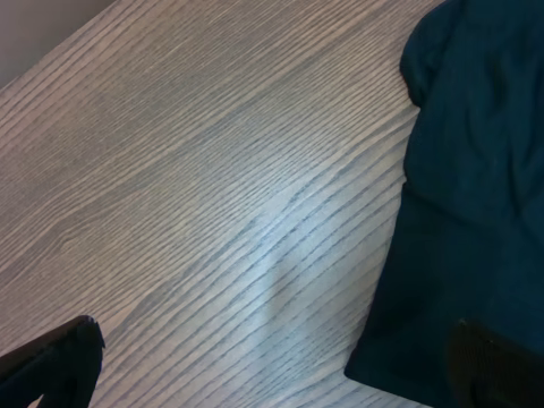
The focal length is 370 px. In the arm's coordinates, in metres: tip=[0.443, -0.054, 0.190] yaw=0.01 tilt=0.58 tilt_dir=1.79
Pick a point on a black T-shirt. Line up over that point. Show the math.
Black T-shirt: pixel (515, 255)
Where the gripper would land: (307, 281)
Offset right in the picture ≈ 0.148 m
Offset up in the picture ≈ 0.022 m
Picture right, in the arm's axes = (cos(yaw), sin(yaw)) = (cos(0.01), sin(0.01)) = (1.000, 0.010)
Picture up, in the arm's axes = (-sin(yaw), cos(yaw)) = (-0.010, 1.000)
Move = offset right * picture right + offset up * picture up = 0.148 * (1.000, 0.010) + 0.022 * (-0.010, 1.000) = (0.148, 0.023) m
Target = tip + move = (0.443, -0.054) + (0.148, 0.023) = (0.591, -0.031) m
Distance to move = sqrt(0.148^2 + 0.023^2) = 0.150 m
Lined up to begin with (within 0.02 m)? 0.150 >= 0.02, so no
